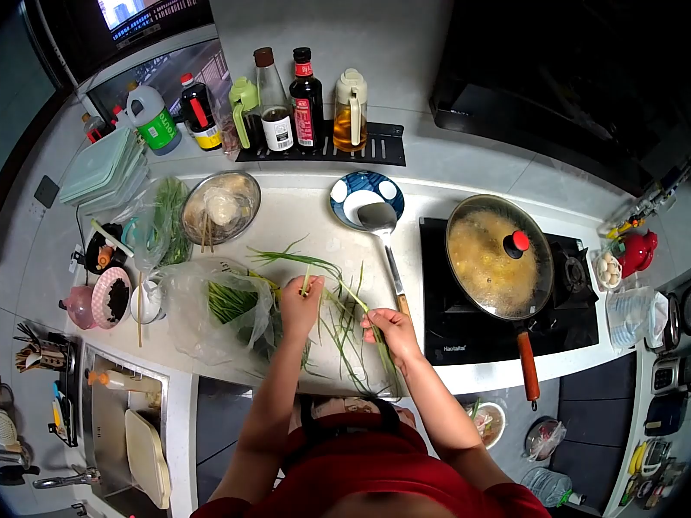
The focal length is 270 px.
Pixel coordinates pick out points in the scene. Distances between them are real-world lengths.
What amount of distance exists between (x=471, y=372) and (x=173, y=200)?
3.349ft

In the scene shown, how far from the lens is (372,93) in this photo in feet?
1.66

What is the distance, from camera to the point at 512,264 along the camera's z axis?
52.1 cm

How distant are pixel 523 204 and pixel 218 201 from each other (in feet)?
3.38

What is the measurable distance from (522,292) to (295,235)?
625 millimetres

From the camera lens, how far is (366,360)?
2.058 feet

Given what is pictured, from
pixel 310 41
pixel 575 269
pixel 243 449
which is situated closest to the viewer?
pixel 243 449

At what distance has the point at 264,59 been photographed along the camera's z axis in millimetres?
362

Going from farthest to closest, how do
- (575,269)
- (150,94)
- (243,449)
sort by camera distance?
(575,269), (150,94), (243,449)

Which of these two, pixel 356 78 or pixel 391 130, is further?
pixel 391 130

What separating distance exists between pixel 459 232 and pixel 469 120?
0.30 m

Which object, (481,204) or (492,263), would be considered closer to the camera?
(492,263)

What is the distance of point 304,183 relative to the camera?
2.618ft

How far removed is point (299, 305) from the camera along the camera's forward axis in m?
0.43

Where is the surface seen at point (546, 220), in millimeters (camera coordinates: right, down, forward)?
(794, -152, 817)

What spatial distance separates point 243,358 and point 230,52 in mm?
642

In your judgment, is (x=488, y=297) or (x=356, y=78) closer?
(x=356, y=78)

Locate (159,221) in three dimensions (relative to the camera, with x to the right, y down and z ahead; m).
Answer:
(-0.571, -0.117, 0.667)

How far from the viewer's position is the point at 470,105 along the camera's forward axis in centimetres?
56.2

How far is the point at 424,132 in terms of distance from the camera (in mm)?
597

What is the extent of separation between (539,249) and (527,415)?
5.162ft

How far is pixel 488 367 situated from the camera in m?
0.63

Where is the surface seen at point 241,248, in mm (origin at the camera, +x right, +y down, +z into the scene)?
(-303, -33, 738)
